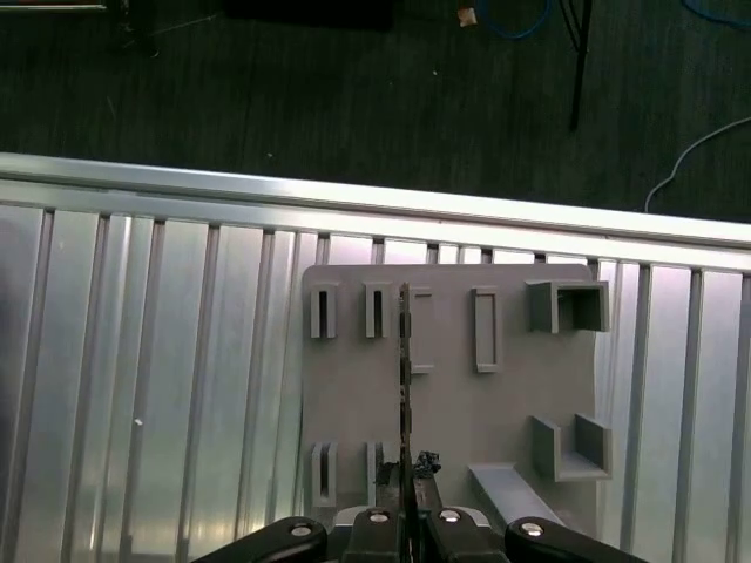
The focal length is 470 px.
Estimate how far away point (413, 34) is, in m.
1.181
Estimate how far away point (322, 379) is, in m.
0.326
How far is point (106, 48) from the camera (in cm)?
115.8
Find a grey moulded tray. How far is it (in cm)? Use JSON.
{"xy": [501, 345], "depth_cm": 31.8}
